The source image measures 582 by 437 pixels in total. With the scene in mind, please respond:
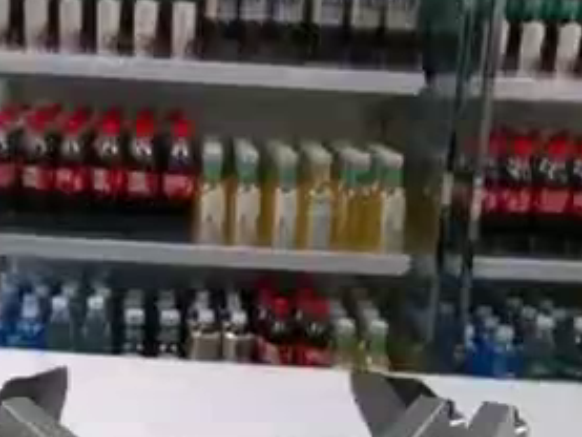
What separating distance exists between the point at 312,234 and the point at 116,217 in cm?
39.9

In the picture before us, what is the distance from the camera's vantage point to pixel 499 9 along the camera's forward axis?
4.284 feet

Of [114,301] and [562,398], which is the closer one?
[562,398]

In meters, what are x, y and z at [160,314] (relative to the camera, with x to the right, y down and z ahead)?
(-0.274, 0.199, 1.422)

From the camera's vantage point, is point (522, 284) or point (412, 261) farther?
point (522, 284)

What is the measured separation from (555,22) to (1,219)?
1.187 meters

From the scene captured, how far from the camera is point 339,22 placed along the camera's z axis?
1413mm

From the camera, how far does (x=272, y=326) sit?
143.2cm

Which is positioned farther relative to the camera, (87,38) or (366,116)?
(366,116)

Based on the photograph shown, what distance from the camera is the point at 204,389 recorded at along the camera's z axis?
0.590 meters

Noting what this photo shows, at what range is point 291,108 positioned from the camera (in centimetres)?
171.5

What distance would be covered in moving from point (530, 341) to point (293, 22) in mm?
816

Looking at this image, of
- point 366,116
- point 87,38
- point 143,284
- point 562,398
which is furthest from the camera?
point 366,116

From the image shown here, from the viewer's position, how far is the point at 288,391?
2.005 ft

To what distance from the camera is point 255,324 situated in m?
1.469

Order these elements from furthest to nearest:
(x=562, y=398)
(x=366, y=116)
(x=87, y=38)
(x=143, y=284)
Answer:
(x=366, y=116), (x=143, y=284), (x=87, y=38), (x=562, y=398)

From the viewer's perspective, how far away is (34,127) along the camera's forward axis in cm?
133.6

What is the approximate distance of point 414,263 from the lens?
144.8 centimetres

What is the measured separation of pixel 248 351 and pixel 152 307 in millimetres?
230

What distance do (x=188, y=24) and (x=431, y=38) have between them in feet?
1.562

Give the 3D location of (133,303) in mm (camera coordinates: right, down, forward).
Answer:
(-338, 182, 1448)

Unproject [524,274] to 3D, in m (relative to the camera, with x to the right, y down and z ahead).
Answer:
(0.451, 0.110, 1.470)

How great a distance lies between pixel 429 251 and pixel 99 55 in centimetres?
74.6
